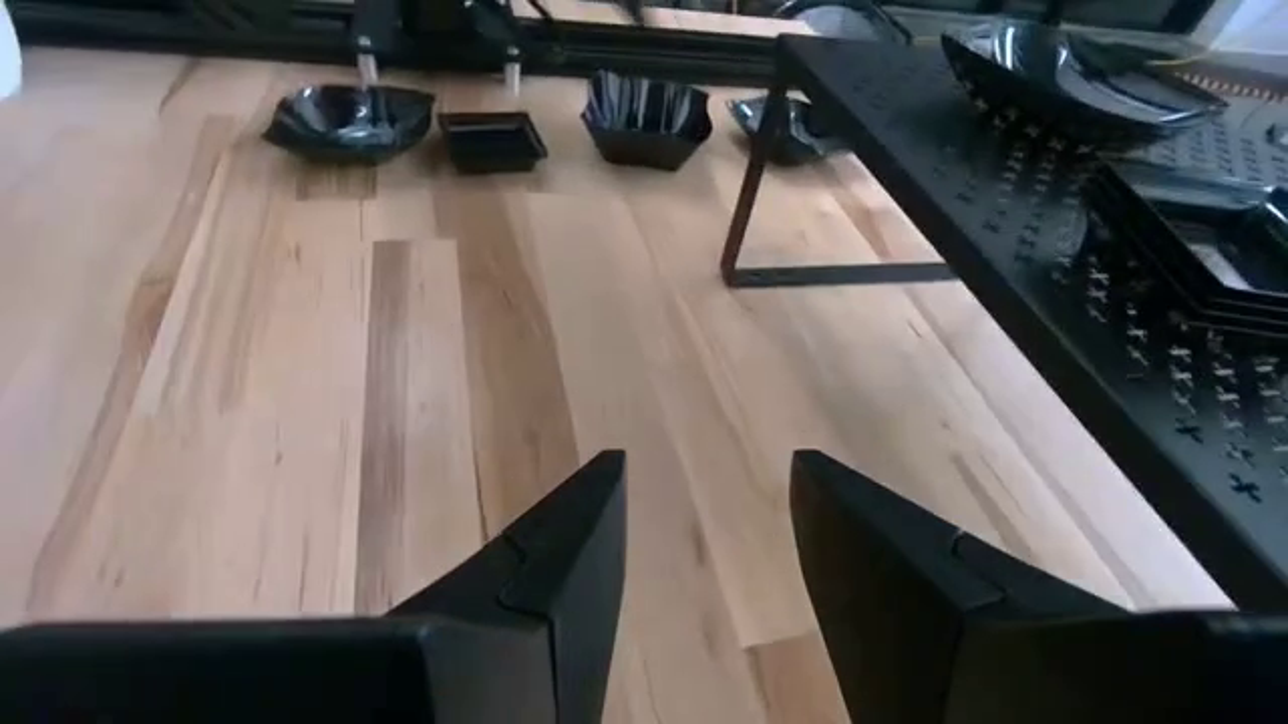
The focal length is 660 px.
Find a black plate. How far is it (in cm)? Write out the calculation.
Position in the image: (1053, 81)
Edges: (945, 52), (1203, 122)
Size in pixels = √((1203 − 945)² + (122 − 52)²) = 267 px
True size ≈ 9.7 cm
Distance from the camera = focal length × true size / size in pixels = 660 × 9.7 / 267 = 24.0 cm
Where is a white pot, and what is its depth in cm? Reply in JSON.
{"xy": [11, 59], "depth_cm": 38.6}
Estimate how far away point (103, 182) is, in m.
0.355
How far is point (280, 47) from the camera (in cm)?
47.6
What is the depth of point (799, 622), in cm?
25.1
